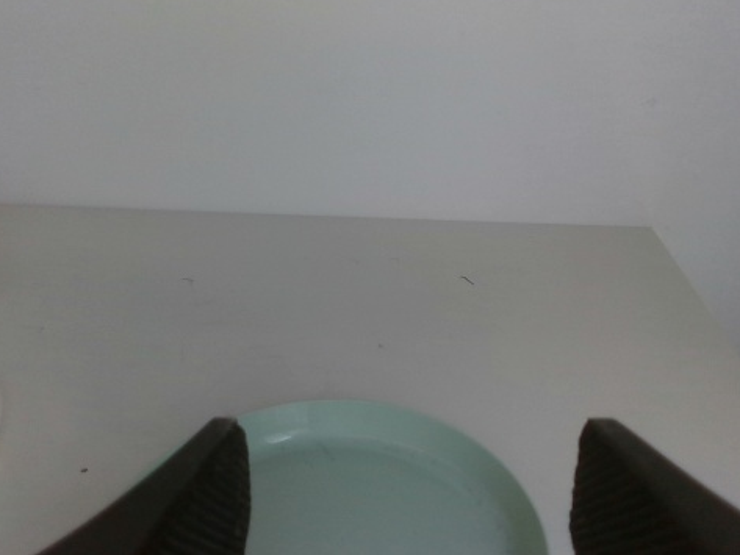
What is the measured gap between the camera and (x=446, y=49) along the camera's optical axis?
59.0 cm

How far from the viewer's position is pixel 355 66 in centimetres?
60.1

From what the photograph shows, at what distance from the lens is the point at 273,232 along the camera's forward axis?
2.086ft

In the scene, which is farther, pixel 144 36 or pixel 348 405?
pixel 144 36

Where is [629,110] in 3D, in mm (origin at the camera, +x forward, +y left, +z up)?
(605, -221, 142)

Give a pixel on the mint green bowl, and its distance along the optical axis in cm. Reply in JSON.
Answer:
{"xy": [379, 488], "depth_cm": 33.9}

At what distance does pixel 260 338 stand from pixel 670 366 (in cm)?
26.2

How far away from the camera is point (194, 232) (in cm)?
63.4

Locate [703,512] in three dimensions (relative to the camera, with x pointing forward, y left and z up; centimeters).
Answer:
(8.6, -4.0, -2.8)

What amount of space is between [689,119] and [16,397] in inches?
21.79

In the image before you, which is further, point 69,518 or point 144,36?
point 144,36

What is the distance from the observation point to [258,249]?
60.3 centimetres

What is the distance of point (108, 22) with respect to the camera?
1.964ft

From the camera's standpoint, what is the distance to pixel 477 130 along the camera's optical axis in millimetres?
620

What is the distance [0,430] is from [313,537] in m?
0.189

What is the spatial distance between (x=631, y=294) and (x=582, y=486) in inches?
17.65

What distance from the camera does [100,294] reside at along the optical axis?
1.723 feet

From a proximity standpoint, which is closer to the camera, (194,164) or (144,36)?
(144,36)
